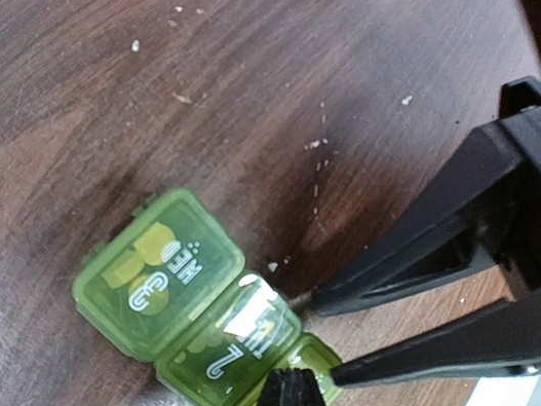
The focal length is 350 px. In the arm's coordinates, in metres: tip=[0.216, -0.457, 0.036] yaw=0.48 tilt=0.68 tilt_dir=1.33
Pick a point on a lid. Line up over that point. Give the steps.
Lid: pixel (153, 280)
Where the gripper would land: (254, 355)
Error right in the image ≈ -0.039 m
Error up in the image ≈ 0.034 m
Image right, in the arm's axes = (cos(yaw), sin(yaw)) = (cos(0.48), sin(0.48)) = (0.887, 0.462)
Image up, in the arm's axes = (-sin(yaw), cos(yaw)) = (-0.462, 0.887)
Move = error right × image right + error up × image up = -0.039 × (0.887, 0.462) + 0.034 × (-0.462, 0.887) = (-0.050, 0.012) m
Target = tip + move = (0.216, -0.457) + (-0.050, 0.012) = (0.166, -0.445) m
Length of the move = √((-0.050)² + 0.012²) = 0.051 m
Lined up before moving (within 0.02 m)? 0.051 ≥ 0.02, so no
